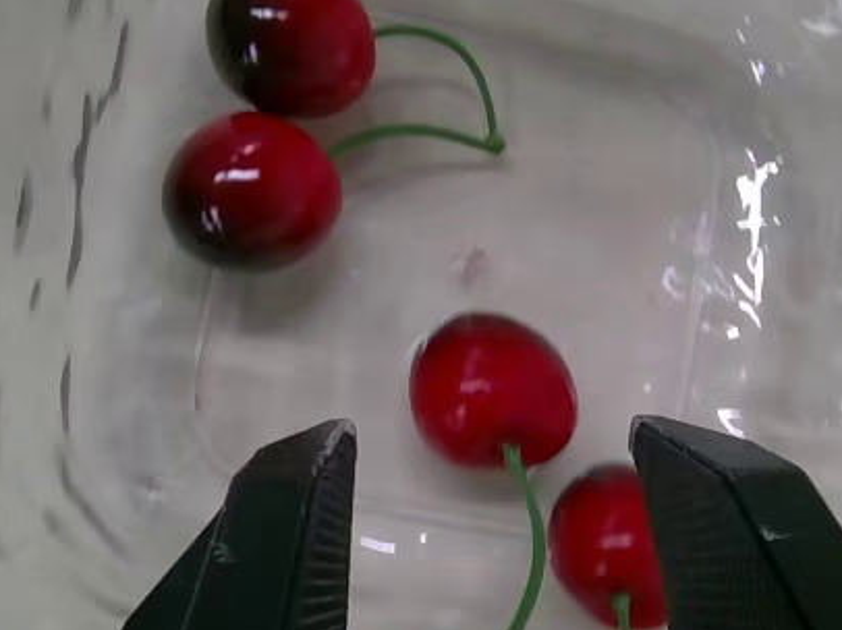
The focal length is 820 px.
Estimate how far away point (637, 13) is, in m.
0.183
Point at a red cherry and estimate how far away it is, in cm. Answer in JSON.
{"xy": [249, 181], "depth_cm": 13.9}
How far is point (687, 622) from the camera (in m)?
0.085
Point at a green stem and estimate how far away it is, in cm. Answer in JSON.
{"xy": [411, 129], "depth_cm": 16.4}
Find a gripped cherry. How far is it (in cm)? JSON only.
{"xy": [291, 44], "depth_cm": 14.3}
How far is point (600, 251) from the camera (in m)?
0.178
